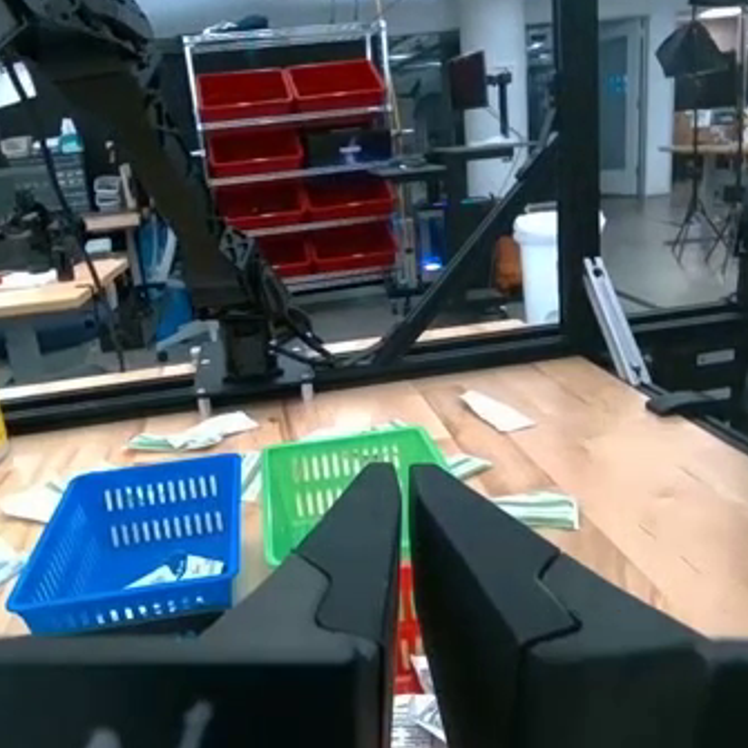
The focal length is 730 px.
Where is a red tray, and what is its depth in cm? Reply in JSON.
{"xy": [248, 92], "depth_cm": 318.8}
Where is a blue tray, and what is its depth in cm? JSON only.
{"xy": [148, 514], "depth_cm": 48.4}
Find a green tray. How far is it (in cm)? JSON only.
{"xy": [307, 467], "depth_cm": 49.5}
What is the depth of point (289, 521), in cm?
47.0
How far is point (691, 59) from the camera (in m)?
3.314
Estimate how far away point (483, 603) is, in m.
0.070
